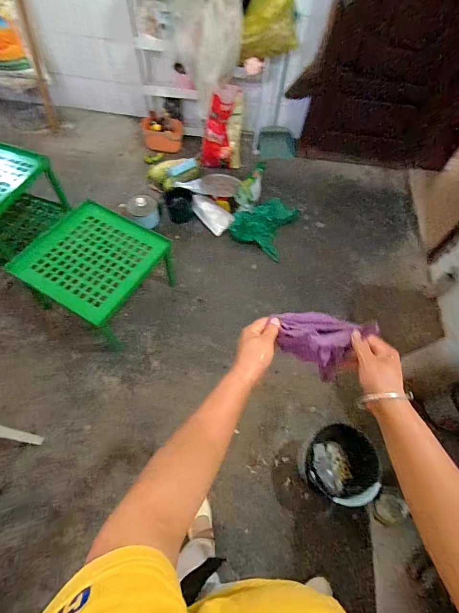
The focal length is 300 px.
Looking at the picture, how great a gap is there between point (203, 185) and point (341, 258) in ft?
3.069

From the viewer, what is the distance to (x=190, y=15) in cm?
163.8

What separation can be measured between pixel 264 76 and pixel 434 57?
967mm

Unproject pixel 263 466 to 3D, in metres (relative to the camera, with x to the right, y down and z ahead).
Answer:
(0.143, 0.669, 1.269)

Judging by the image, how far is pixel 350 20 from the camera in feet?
5.692

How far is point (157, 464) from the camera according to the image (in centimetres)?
32.9

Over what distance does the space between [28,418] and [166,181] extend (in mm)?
1466

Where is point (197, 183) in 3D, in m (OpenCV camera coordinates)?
(-0.201, -0.760, 1.885)

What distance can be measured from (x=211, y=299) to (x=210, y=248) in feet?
1.205

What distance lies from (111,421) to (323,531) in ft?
3.096

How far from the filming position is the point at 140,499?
11.84 inches

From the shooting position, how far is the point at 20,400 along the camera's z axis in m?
1.390

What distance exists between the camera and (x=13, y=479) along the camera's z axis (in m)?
1.153

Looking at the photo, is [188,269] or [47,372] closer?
[47,372]

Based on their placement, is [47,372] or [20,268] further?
[47,372]

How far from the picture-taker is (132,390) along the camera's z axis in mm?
1383

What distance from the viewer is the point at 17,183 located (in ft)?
5.075

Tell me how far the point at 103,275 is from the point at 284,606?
1.269 m

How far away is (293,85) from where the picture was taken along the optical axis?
2.115m

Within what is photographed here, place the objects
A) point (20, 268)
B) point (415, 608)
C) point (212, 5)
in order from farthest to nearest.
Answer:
point (212, 5) → point (20, 268) → point (415, 608)

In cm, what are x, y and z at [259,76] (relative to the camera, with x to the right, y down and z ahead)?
(18.3, -140.4, 186.0)

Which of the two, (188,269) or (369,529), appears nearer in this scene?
(369,529)

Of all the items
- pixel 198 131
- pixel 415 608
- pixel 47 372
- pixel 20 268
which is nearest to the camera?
pixel 415 608
